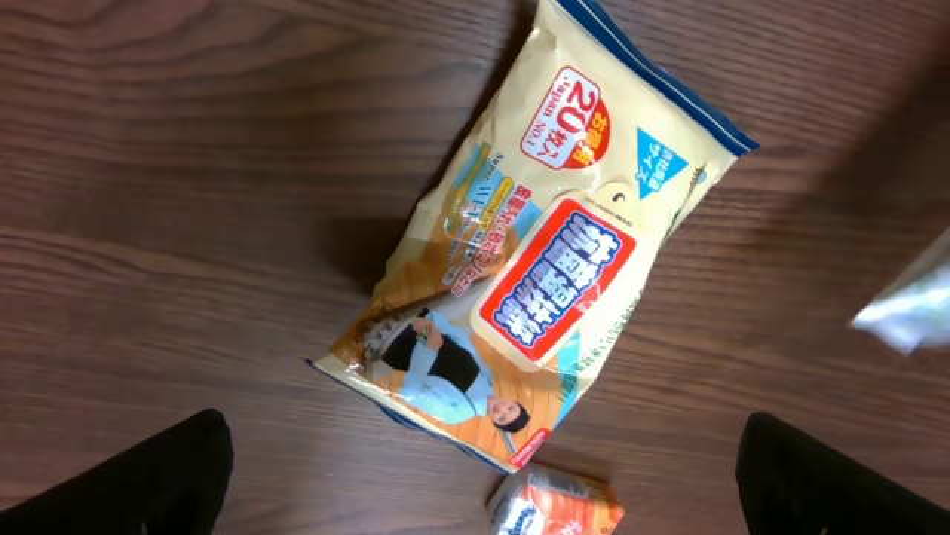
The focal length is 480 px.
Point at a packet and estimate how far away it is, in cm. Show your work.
Location: (598, 149)
Edges: (418, 428), (653, 66)
Size in the image = √((653 − 418)² + (428 − 66)²) = 432 px
True size ≈ 19.8 cm
Depth = focal length × true size ÷ size in the image = 480 × 19.8 ÷ 432 = 22.0 cm
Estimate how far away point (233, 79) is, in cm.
22.0
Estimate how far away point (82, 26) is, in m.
0.21
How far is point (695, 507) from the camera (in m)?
0.35
